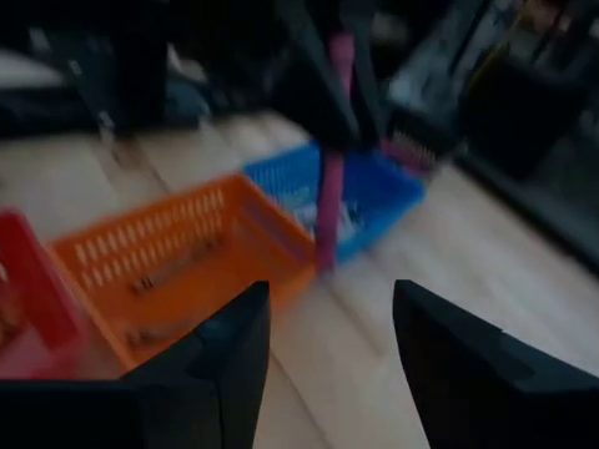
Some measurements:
From the viewpoint of this shot, is the blue basket near (371, 187) under 0.2 m away? True or false? false
From the viewpoint of this shot, is the spot at (427, 100) under 2 m away? True or false? false
From the viewpoint of this shot, is the spot at (190, 115) under 0.9 m away? True or false? true
From the viewpoint of this shot, is the spot at (486, 289) under 0.28 m away? True or false? false
From the viewpoint of this shot, is the spot at (585, 216) under 1 m away? True or false? false
From the viewpoint of this shot, is the spot at (199, 124) under 0.3 m away? True or false? false
